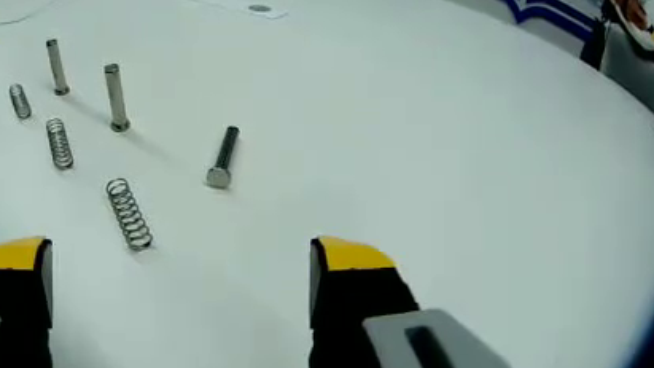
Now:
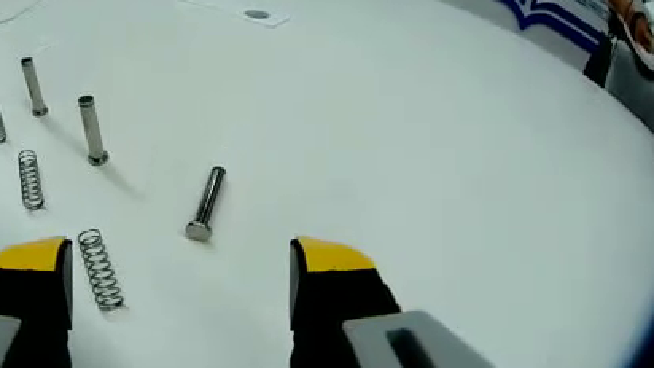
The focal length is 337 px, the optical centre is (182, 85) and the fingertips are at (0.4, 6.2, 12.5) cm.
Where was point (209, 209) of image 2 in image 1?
[227, 157]
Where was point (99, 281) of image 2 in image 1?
[127, 225]
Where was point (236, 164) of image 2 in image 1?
[248, 127]
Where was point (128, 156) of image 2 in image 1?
[148, 124]
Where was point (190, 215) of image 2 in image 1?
[209, 165]
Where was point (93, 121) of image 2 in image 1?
[117, 89]
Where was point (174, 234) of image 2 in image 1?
[195, 184]
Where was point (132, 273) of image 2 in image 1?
[159, 219]
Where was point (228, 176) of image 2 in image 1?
[242, 135]
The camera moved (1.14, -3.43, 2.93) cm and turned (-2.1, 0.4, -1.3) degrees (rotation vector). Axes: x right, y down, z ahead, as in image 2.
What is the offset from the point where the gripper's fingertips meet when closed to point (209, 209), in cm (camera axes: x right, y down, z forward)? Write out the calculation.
Same point in image 1: (227, 157)
Lens distortion: small
Corrected for the turn = (227, 157) rotated by (2.1, -0.4, 1.3) degrees = (223, 145)
Disparity in y = 145 - 209 = -64 px
Pixels from centre = 145 - 85 = 60 px
Depth = (focal length × move down - pixels from centre × move ahead) / disparity = (337 × (-3.43) - 60 × 2.93) / (-64) = (-1155.91 - 175.8) / (-64) = -1331.71 / (-64) = 20.8 cm
Right of the camera ≈ 1.7 cm
Down from the camera ≈ 8.1 cm
From the fingertips = (right, down, depth) - fingertips = (1.7, 8.1, 20.8) - (0.4, 6.2, 12.5) = (1.3, 1.9, 8.3) cm
Would the fingertips close on that exact spot? no
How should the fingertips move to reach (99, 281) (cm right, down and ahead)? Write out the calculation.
Same point in image 1: (127, 225)
Lens distortion: too large to triangulate
Depth ≈ 16.8 cm
Right of the camera ≈ -4.8 cm
Down from the camera ≈ 11.3 cm
From the fingertips = (right, down, depth) - fingertips = (-4.8, 11.3, 16.8) - (0.4, 6.2, 12.5) = (-5.2, 5.1, 4.3) cm
Would the fingertips close on that exact spot? no
